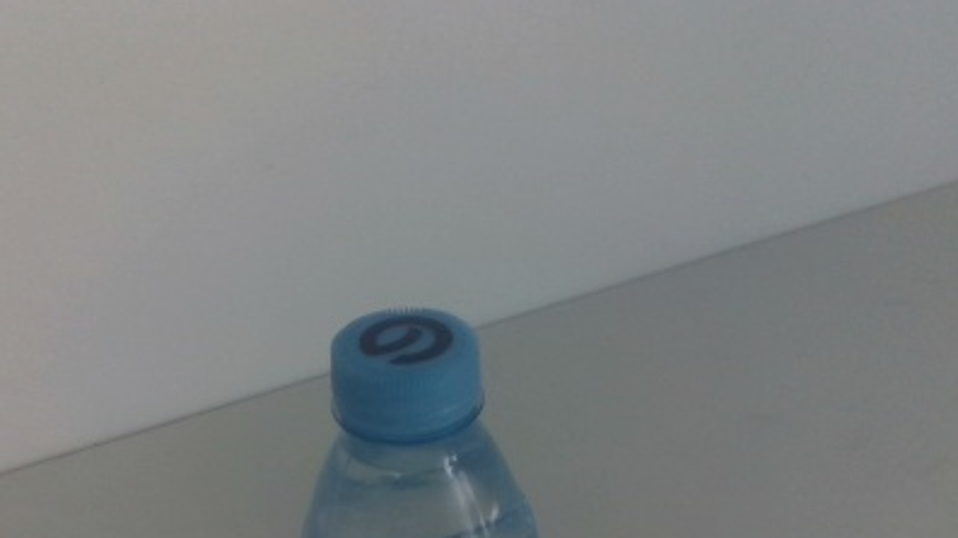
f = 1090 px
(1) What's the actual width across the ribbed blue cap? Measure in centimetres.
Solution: approximately 3.1 cm
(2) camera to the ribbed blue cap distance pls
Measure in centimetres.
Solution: approximately 22.6 cm
